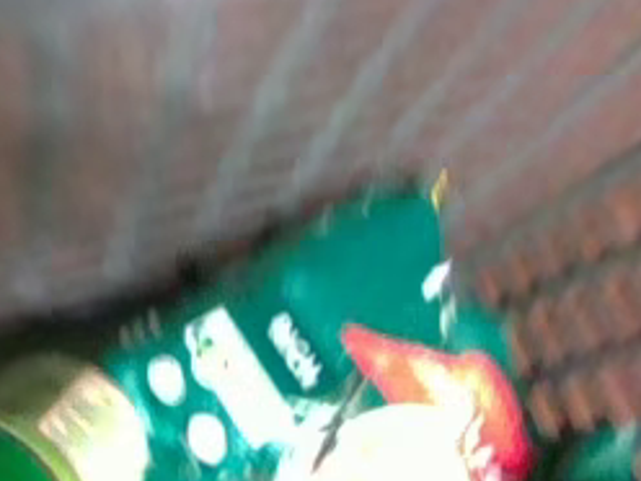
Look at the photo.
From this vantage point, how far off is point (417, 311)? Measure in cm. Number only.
34.4
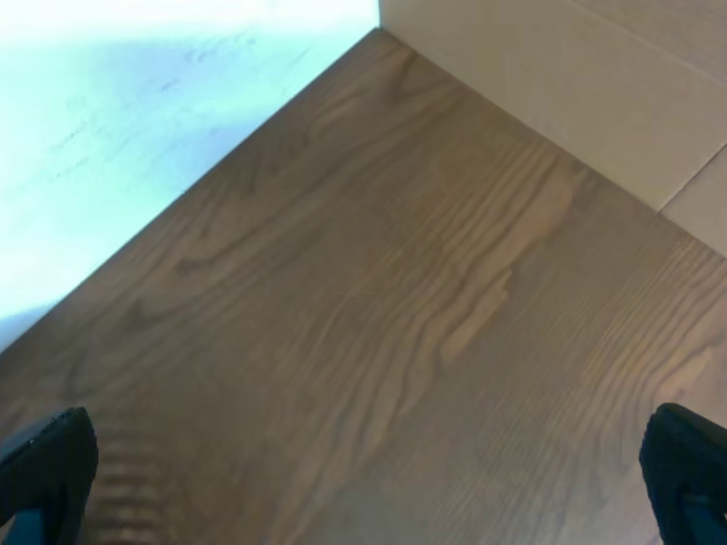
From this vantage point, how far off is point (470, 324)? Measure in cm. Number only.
49.0
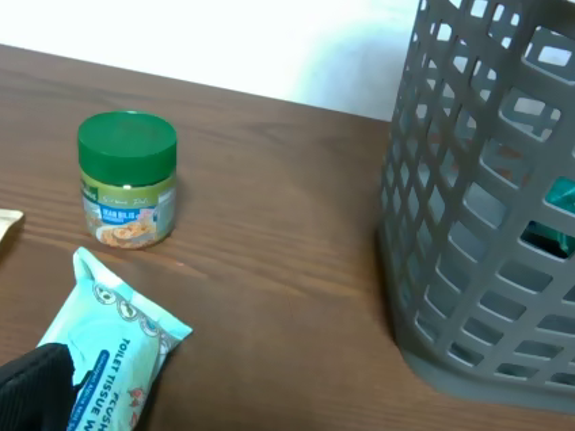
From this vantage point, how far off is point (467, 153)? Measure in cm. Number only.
19.9
